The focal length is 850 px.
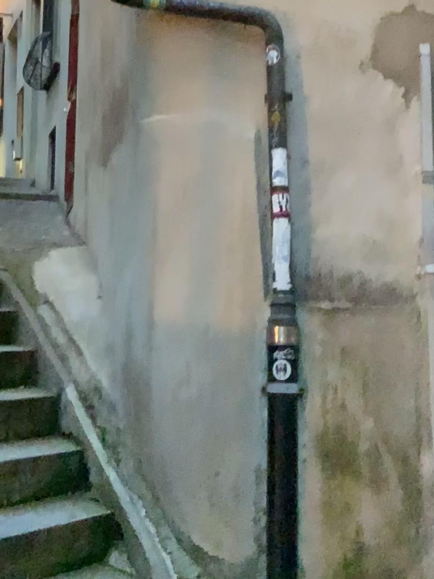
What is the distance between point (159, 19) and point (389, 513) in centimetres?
212

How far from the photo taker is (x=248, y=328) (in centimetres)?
322

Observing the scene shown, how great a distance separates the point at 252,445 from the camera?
124 inches

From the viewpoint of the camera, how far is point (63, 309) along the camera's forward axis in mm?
4405

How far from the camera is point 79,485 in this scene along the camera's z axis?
356 cm

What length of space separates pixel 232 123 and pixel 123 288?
0.82 m

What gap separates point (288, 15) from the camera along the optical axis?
337cm

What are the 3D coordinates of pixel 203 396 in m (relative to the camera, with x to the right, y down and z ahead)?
(-0.05, 0.40, 3.26)

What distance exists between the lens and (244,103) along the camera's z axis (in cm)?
336

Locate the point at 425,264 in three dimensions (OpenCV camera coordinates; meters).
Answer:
(0.78, -0.09, 3.17)

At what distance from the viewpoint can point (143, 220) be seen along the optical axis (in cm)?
346

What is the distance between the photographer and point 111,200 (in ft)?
12.0

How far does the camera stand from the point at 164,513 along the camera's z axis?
3.38m

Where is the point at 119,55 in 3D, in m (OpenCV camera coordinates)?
(-0.43, -1.02, 3.66)

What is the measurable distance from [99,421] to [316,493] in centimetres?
111
